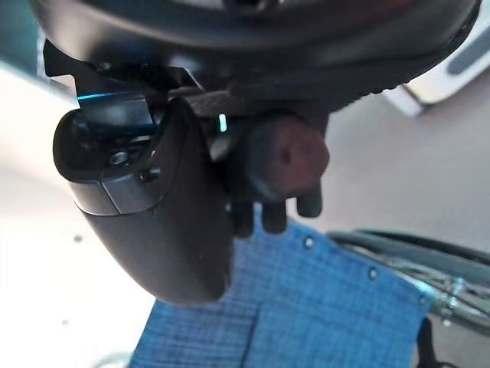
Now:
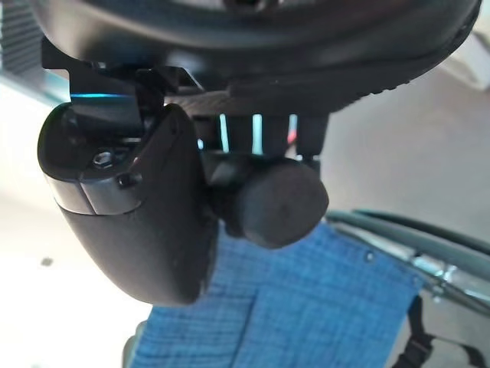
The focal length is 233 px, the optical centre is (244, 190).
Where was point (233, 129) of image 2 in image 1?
moved
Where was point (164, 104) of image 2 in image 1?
on the gripper
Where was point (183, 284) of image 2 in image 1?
on the gripper
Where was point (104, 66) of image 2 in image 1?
on the gripper
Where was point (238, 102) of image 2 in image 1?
on the gripper
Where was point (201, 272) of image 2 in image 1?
on the gripper
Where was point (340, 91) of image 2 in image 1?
on the gripper
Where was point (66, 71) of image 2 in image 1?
on the gripper
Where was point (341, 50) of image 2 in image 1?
on the gripper
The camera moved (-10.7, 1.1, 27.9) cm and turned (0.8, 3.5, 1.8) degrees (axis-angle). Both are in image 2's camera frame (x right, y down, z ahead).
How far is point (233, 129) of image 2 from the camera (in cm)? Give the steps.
In image 1: it moved, so can't triangulate
Depth by eye ≈ 10.3 cm
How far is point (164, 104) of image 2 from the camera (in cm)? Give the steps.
In image 1: it moves with the camera, so can't triangulate
Depth by eye ≈ 6.7 cm
